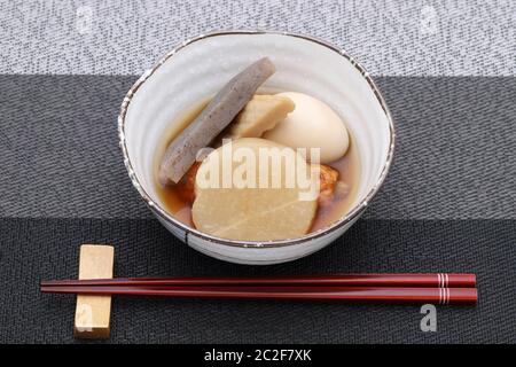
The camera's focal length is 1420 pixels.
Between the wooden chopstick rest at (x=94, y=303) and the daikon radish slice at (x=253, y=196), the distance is 99 millimeters.
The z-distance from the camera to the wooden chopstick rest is 728 millimeters.
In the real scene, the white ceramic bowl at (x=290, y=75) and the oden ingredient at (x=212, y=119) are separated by 59 millimeters, point to point.
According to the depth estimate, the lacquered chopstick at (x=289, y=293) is 732 millimeters from the camera.
